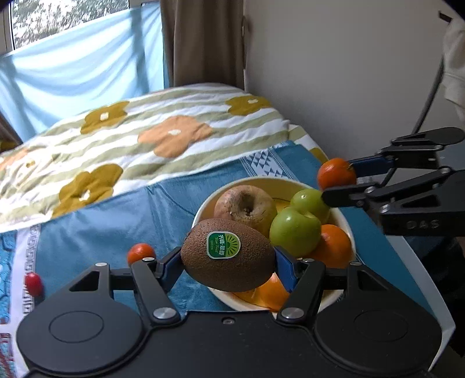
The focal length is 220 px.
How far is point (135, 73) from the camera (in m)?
1.196
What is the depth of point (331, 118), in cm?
84.5
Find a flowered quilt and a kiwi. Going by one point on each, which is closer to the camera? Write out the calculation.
Flowered quilt: at (104, 152), depth ≈ 71.5 cm
Kiwi: at (243, 268), depth ≈ 12.4 cm
Comparison: 12.4 < 71.5
Closer: kiwi
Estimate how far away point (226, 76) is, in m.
1.327
